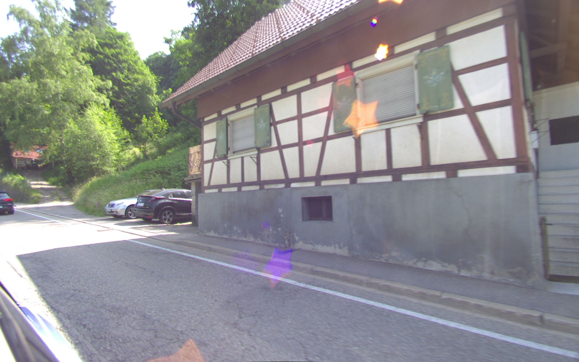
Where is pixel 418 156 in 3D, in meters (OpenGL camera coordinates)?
(2.25, 0.38, -5.07)

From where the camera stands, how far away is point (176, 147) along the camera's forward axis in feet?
119

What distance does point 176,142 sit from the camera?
3721 centimetres

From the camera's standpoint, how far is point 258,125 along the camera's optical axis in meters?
7.53

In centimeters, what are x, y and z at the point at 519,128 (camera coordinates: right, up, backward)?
(330, 71, -425)

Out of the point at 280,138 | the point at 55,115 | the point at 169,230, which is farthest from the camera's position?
the point at 55,115

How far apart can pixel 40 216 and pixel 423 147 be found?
74.4ft

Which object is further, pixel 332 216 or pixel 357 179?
pixel 332 216

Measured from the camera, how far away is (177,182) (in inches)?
737

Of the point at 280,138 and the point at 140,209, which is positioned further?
the point at 140,209

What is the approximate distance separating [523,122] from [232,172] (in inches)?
247

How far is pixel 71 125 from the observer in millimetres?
29169

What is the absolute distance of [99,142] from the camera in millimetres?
30569

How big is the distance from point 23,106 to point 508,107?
41678 mm

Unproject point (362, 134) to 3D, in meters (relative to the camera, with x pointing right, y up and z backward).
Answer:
(1.48, 0.83, -5.73)

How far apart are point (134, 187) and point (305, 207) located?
14.7 m

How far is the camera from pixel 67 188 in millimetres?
37997

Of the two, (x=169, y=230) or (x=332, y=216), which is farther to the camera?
(x=169, y=230)

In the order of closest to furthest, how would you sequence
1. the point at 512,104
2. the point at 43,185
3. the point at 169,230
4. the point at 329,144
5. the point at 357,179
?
the point at 512,104
the point at 357,179
the point at 329,144
the point at 169,230
the point at 43,185

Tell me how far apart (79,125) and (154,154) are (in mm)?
8669

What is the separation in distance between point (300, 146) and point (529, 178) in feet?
13.3

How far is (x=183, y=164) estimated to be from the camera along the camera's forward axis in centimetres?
2243

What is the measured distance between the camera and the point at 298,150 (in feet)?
22.1
